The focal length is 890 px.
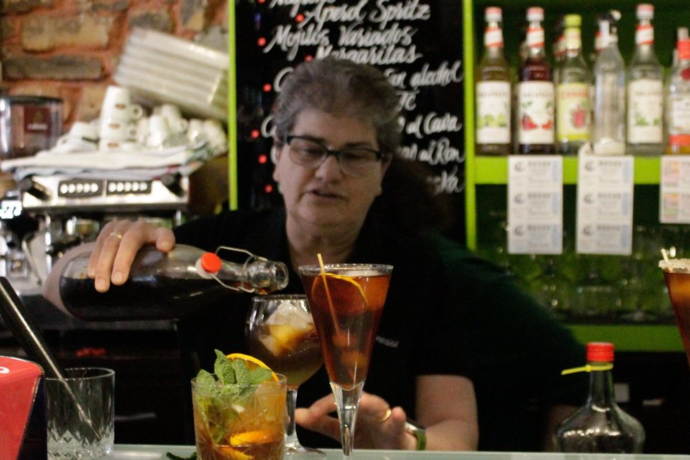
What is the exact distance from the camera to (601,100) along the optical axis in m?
2.27

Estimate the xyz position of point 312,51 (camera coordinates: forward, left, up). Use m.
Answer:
(2.38, 0.09, 0.48)

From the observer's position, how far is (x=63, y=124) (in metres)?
2.92

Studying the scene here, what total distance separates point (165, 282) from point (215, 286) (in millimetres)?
75

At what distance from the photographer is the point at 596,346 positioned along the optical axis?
1120 mm

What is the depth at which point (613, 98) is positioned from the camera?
226 cm

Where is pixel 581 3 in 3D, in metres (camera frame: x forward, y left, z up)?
(2.36, -0.63, 0.60)

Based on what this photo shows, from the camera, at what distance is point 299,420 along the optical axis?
1.07 m

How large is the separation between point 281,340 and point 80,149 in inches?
63.7

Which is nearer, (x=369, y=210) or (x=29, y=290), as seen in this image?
(x=369, y=210)

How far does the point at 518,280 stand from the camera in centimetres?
245

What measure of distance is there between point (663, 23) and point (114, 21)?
1734 mm

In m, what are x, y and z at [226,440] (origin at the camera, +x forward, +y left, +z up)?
(0.84, 0.11, -0.20)

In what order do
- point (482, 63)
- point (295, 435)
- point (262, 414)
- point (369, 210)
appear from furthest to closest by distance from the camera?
1. point (482, 63)
2. point (369, 210)
3. point (295, 435)
4. point (262, 414)

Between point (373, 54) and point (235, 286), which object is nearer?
point (235, 286)

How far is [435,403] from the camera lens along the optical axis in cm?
163

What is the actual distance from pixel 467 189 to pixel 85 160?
1032 mm

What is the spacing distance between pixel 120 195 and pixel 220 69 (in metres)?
0.60

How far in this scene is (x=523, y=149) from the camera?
225 cm

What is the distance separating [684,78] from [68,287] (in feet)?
5.25

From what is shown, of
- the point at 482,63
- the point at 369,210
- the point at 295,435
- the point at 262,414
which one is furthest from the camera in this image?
the point at 482,63

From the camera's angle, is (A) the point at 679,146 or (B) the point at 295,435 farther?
(A) the point at 679,146

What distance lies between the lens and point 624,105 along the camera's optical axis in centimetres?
226
